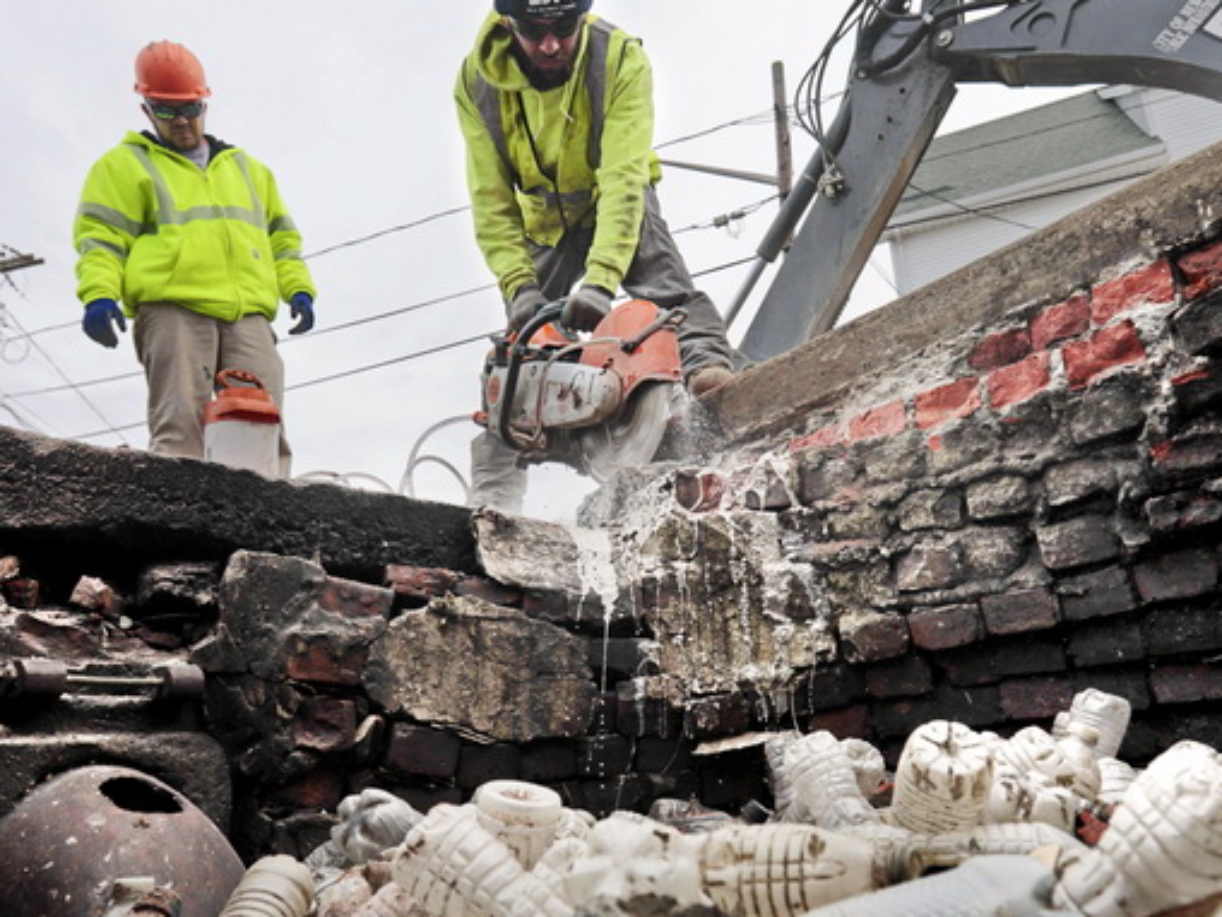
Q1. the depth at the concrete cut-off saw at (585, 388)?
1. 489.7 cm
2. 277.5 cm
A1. 2. 277.5 cm

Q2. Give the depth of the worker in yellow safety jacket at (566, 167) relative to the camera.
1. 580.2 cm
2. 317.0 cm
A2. 2. 317.0 cm

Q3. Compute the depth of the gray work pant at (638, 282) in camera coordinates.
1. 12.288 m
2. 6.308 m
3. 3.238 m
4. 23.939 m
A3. 3. 3.238 m

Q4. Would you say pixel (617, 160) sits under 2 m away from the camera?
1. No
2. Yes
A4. 1. No

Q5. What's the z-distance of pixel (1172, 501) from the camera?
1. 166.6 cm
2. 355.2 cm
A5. 1. 166.6 cm

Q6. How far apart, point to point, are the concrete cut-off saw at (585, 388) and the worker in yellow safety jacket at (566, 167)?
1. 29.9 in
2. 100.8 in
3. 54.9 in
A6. 1. 29.9 in

